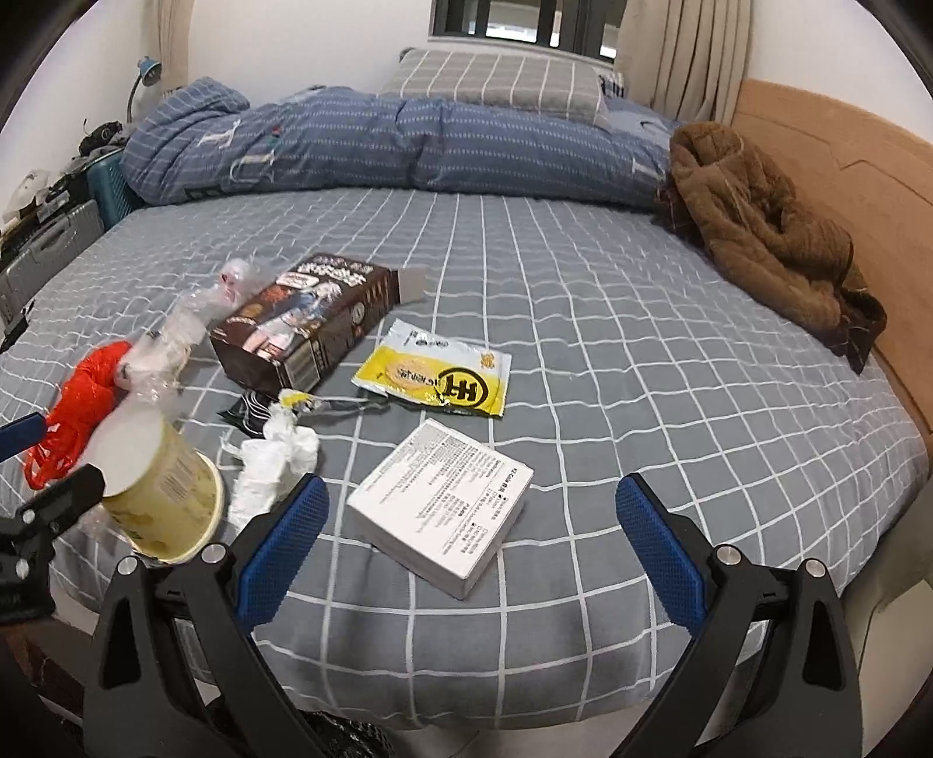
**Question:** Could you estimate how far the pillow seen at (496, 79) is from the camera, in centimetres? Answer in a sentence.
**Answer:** The pillow seen at (496, 79) lies at roughly 69.5 cm from the camera.

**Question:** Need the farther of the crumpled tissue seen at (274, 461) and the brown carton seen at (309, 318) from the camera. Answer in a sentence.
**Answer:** Between the crumpled tissue seen at (274, 461) and the brown carton seen at (309, 318), the greater distance from the camera belongs to the brown carton.

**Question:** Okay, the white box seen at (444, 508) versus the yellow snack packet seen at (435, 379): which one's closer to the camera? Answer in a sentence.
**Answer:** Out of the white box seen at (444, 508) and the yellow snack packet seen at (435, 379), closest to the camera is the white box.

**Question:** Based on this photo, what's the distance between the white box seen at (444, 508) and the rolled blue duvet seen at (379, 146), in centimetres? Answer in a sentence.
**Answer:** A string stretched from the white box seen at (444, 508) to the rolled blue duvet seen at (379, 146) would measure 74.6 cm.

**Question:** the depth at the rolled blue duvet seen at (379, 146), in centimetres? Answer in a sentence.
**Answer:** The distance from the camera to the rolled blue duvet seen at (379, 146) is 62.5 cm.

